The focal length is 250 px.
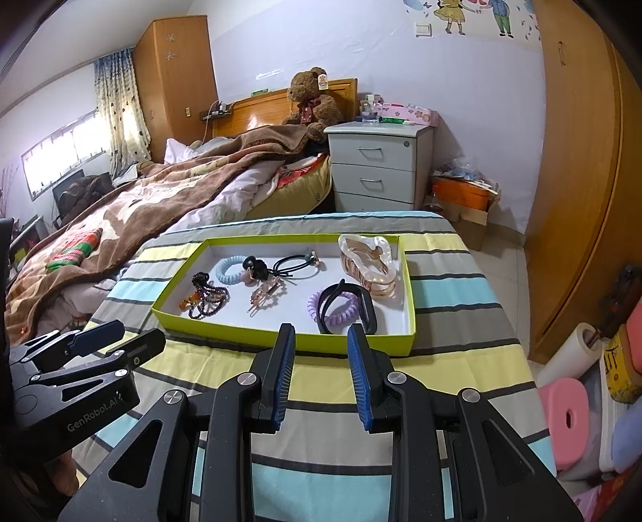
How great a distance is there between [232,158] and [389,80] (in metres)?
0.947

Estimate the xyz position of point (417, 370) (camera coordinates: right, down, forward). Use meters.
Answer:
(0.083, 0.086, 0.187)

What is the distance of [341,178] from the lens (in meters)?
1.056

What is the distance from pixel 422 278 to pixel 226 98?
2350 mm

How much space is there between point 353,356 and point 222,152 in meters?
1.444

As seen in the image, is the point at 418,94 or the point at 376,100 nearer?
the point at 418,94

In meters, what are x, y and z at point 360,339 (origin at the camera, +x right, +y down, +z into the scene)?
(0.018, 0.030, 0.103)

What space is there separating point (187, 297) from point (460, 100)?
1.398 metres

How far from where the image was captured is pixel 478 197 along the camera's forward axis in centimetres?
94.5

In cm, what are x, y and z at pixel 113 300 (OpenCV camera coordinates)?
(-34.2, 5.1, 30.2)

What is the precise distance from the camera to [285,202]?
3.076 ft

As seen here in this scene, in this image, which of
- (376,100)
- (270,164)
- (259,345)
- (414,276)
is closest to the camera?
(259,345)

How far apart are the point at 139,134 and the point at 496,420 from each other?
3.024m

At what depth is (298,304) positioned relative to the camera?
265 millimetres

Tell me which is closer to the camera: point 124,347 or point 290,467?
point 124,347

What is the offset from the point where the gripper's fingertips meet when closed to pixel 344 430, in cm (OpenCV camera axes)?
(1.8, 8.4, 2.8)

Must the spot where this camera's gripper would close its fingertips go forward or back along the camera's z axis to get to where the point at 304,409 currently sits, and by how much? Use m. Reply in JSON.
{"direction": "forward", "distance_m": 0.045}

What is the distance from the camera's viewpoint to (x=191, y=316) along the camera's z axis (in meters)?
0.258

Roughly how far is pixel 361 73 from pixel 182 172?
1.180 meters

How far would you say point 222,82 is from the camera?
1650mm

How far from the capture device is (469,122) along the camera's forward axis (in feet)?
3.034

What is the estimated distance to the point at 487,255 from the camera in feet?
3.426

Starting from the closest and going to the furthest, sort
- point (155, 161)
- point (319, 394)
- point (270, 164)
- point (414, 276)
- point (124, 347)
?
point (124, 347)
point (319, 394)
point (414, 276)
point (270, 164)
point (155, 161)

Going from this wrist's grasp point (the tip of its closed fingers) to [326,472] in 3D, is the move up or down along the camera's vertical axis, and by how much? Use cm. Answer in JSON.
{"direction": "down", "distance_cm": 10.7}

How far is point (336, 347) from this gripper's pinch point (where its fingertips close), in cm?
7.8

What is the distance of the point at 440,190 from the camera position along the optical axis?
102.7 cm
